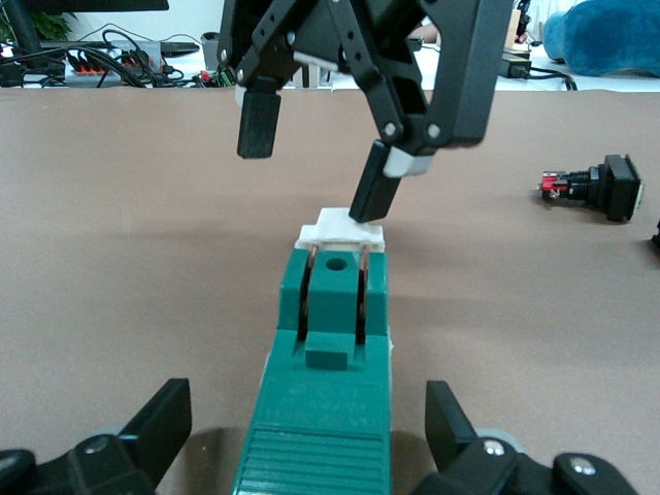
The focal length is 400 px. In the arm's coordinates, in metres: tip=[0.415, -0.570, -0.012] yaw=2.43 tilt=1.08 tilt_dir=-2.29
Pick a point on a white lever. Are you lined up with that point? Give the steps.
White lever: at (339, 230)
Going straight down, the gripper lands at: (308, 403)
Gap right in the image ≈ 0.014 m
Gap up in the image ≈ 0.051 m
Image right, in the arm's axes = (cos(yaw), sin(yaw)) = (cos(2.43), sin(2.43)) = (-0.757, 0.653)
Image up, in the arm's axes = (-sin(yaw), cos(yaw)) = (-0.653, -0.757)
Move = gap right · image right + gap up · image up = 0.014 · (-0.757, 0.653) + 0.051 · (-0.653, -0.757) = (-0.044, -0.029) m
Goal = tip + move = (0.415, -0.570) + (-0.044, -0.029) = (0.371, -0.599) m
Distance to move = √((-0.044)² + (-0.029)²) = 0.053 m
Lined up (within 0.02 m)? 0.053 ≥ 0.02, so no
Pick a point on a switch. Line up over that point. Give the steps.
Switch: at (616, 188)
Going straight down, the gripper lands at: (308, 403)
Gap right in the image ≈ 0.203 m
Gap up in the image ≈ 0.142 m
Image right, in the arm's axes = (cos(yaw), sin(yaw)) = (cos(2.43), sin(2.43)) = (-0.757, 0.653)
Image up, in the arm's axes = (-sin(yaw), cos(yaw)) = (-0.653, -0.757)
Move = gap right · image right + gap up · image up = 0.203 · (-0.757, 0.653) + 0.142 · (-0.653, -0.757) = (-0.246, 0.025) m
Goal = tip + move = (0.415, -0.570) + (-0.246, 0.025) = (0.169, -0.545) m
Distance to move = √((-0.246)² + 0.025²) = 0.247 m
Already lined up (within 0.02 m)? 0.247 ≥ 0.02, so no
